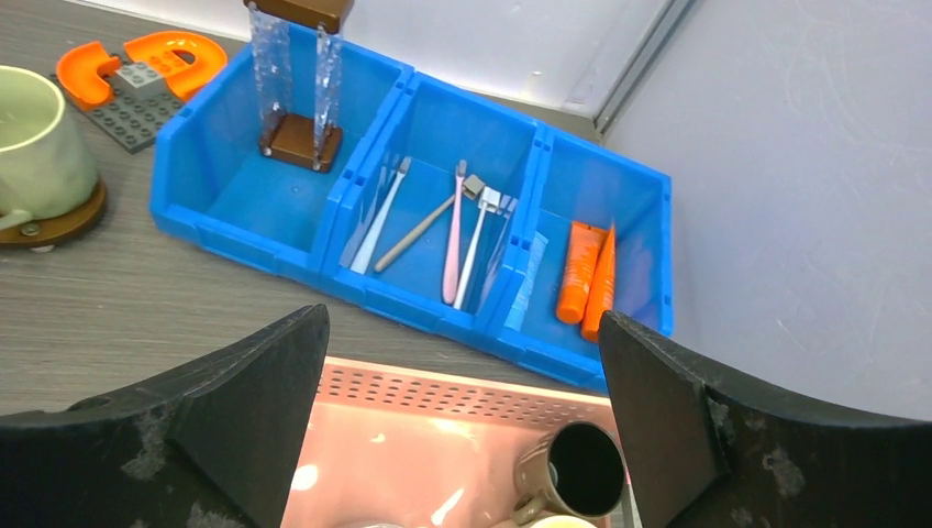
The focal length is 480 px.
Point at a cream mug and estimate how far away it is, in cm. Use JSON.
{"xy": [46, 162], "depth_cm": 35.1}
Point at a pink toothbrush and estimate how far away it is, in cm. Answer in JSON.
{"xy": [451, 268], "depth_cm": 49.9}
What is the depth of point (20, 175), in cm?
34.4
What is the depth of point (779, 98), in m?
0.46
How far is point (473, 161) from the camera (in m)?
0.56
